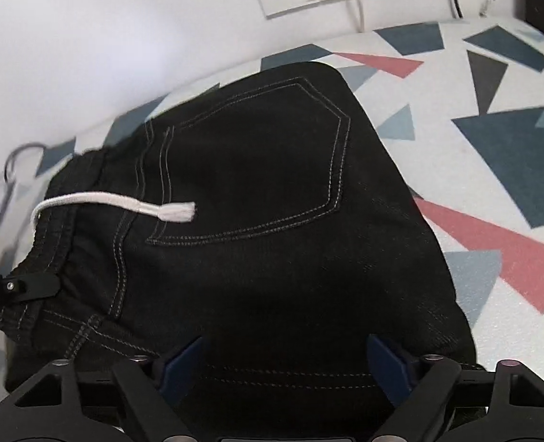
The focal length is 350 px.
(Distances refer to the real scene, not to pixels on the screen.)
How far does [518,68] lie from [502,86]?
0.203ft

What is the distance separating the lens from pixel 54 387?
7.1 cm

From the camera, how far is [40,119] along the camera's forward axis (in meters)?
0.563

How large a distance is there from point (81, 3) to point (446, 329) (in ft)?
2.060

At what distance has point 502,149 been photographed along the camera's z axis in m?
0.253

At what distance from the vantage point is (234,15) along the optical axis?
19.14 inches

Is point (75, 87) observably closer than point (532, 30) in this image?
No

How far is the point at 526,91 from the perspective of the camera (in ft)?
0.957

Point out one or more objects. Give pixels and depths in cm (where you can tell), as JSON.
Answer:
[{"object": "black jeans", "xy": [254, 219]}, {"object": "white cloth", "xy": [539, 172], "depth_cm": 22.5}, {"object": "white drawstring", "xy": [120, 205]}]

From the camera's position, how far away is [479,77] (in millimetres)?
328

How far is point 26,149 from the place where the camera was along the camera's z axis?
59.8cm

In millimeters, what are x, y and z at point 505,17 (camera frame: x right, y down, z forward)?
(384, -357, 429)

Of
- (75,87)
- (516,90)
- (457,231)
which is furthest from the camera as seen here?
(75,87)

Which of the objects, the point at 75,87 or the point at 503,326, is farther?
the point at 75,87

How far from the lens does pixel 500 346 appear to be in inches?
6.31

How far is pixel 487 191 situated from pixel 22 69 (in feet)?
2.336

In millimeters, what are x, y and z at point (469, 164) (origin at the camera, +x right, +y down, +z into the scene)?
(160, -49, 255)

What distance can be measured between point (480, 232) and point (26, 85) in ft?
2.344
